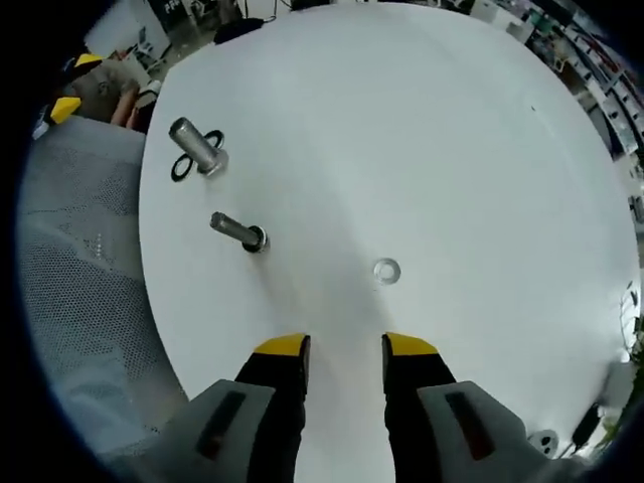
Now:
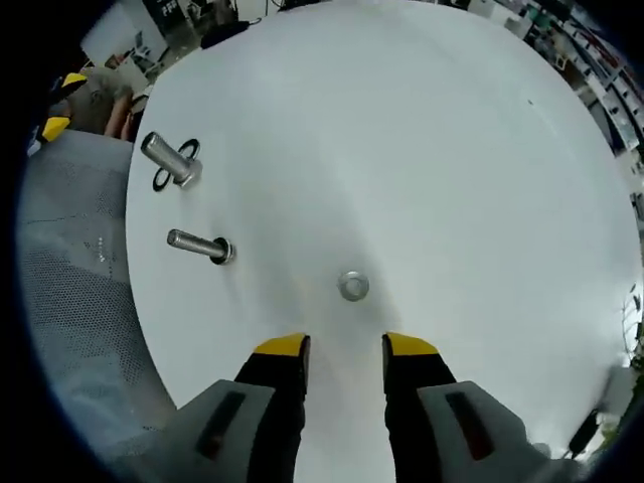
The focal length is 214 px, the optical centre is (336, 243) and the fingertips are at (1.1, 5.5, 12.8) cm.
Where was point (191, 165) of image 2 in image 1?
[218, 154]
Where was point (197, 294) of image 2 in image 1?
[224, 284]
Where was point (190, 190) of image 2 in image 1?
[216, 180]
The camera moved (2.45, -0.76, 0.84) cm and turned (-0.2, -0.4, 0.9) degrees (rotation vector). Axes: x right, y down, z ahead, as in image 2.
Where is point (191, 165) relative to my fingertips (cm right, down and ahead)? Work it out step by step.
Same point in image 1: (218, 154)
Lens distortion: too large to triangulate
Estimated depth ≈ 15.2 cm
Right of the camera ≈ -13.1 cm
Down from the camera ≈ -7.0 cm
From the fingertips = (right, down, depth) - fingertips = (-13.1, -7.0, 15.2) - (1.1, 5.5, 12.8) = (-14.2, -12.5, 2.4) cm
Between the fingers? no
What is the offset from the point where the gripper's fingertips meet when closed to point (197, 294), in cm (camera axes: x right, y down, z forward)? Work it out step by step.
Same point in image 1: (224, 284)
Lens distortion: too large to triangulate
Estimated depth ≈ 14.3 cm
Right of the camera ≈ -11.2 cm
Down from the camera ≈ 4.1 cm
From the fingertips = (right, down, depth) - fingertips = (-11.2, 4.1, 14.3) - (1.1, 5.5, 12.8) = (-12.3, -1.4, 1.5) cm
Between the fingers? no
